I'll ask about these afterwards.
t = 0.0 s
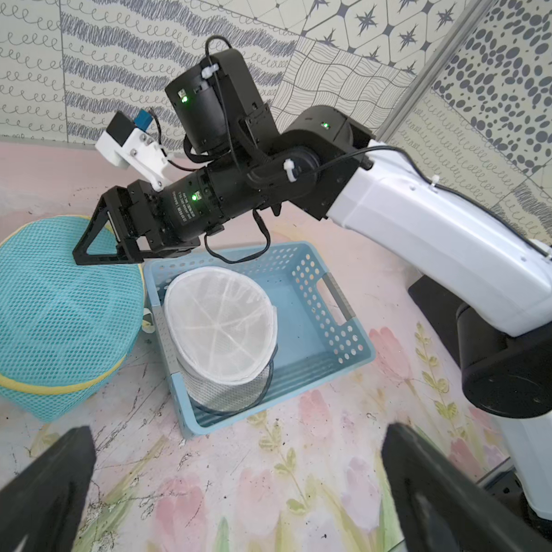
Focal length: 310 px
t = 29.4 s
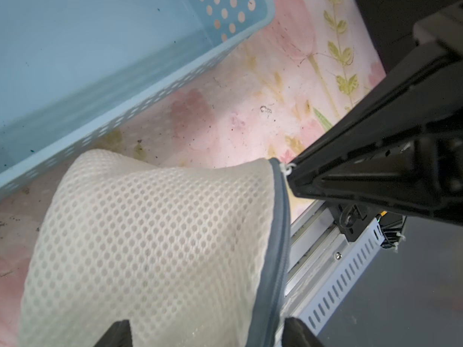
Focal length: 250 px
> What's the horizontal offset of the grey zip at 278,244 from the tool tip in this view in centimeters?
3.0 cm right or so.
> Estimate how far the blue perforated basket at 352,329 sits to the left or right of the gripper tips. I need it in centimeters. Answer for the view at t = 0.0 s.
Roughly 17.8 cm right.
